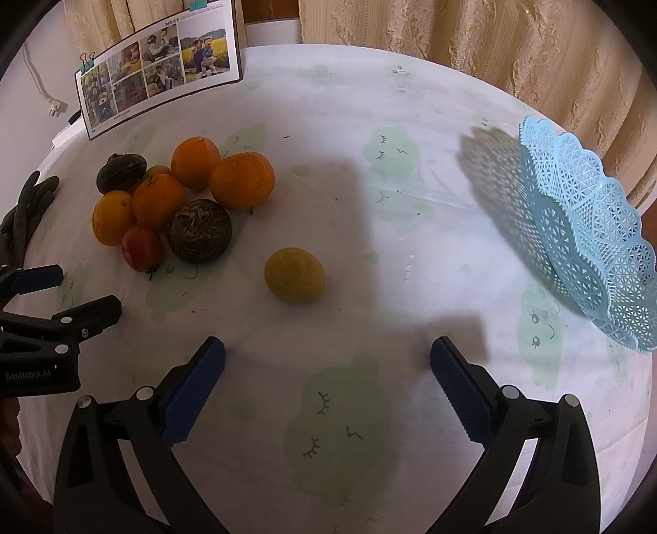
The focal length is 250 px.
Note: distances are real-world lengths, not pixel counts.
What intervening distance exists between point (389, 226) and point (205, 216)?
4.06 inches

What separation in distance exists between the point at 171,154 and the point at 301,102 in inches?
5.34

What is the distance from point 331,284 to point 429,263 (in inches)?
2.20

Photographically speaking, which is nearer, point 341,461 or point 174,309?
point 341,461

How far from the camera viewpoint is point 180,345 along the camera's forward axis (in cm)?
11.1

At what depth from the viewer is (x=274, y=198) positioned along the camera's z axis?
153mm

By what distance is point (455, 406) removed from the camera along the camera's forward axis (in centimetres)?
7.8

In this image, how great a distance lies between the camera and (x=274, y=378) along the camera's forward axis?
0.346 feet

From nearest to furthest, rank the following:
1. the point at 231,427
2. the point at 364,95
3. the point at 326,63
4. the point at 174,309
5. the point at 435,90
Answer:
the point at 231,427, the point at 174,309, the point at 364,95, the point at 435,90, the point at 326,63

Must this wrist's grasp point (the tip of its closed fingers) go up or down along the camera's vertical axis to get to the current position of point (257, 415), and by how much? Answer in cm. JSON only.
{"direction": "down", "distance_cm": 3.0}

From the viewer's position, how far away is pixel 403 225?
14.3 centimetres

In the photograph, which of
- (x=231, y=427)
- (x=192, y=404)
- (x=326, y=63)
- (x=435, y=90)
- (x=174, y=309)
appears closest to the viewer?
(x=192, y=404)

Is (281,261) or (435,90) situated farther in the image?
(435,90)

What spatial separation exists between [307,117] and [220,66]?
0.191 metres

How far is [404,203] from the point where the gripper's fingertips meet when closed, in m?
0.095

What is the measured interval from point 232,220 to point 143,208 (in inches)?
2.31

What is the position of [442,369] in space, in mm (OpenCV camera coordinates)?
(50, 43, 93)

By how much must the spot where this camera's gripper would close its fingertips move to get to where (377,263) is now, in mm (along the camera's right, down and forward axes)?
(26, -40, 2)

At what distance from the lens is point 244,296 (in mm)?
123

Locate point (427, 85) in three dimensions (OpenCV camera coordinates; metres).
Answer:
(0.135, -0.243, 0.247)

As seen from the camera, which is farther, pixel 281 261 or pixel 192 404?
pixel 281 261

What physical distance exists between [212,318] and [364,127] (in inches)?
7.36

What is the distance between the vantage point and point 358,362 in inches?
4.27

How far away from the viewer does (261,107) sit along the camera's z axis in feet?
0.699

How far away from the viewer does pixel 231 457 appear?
8.7 centimetres

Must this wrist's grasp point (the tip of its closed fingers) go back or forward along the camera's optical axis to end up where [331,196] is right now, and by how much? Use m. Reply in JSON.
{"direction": "forward", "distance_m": 0.023}

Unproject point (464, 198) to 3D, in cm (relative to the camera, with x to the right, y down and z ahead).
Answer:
(9.8, -5.0, 15.4)
